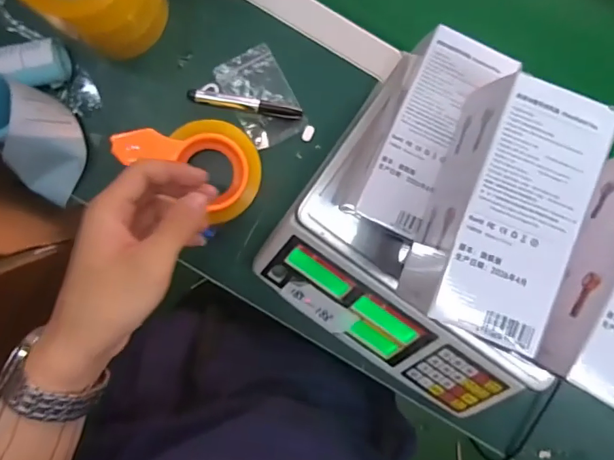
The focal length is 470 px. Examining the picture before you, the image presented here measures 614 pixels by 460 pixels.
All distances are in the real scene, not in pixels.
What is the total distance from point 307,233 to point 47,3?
31.4cm

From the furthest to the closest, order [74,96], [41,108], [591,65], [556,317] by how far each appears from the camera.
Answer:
[591,65]
[74,96]
[41,108]
[556,317]

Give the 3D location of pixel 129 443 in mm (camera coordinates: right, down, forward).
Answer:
(-127, 148, 347)

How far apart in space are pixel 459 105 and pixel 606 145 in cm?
10.2

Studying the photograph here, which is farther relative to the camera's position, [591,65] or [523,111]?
[591,65]

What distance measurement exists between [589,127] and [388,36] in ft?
1.389

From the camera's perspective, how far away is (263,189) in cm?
53.0

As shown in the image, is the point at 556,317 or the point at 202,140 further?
the point at 202,140

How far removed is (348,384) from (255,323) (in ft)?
0.392

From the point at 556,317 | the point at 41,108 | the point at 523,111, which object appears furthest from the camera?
the point at 41,108

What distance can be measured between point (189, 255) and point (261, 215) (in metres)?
0.091

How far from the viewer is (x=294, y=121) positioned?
0.530 meters

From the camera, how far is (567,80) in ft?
2.182

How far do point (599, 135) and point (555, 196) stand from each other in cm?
4.7

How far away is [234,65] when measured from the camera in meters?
0.520

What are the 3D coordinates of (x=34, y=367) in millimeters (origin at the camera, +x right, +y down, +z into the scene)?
(-154, 76, 267)

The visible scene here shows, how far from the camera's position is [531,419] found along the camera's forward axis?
0.583 m

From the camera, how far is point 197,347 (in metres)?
0.442

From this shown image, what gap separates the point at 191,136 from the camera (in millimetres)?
472

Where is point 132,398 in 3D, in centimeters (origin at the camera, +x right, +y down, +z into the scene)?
(-14.3, 13.3, 39.3)

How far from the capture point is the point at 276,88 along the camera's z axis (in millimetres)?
525

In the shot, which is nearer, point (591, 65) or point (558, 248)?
point (558, 248)

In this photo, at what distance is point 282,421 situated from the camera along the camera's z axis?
36.4 cm
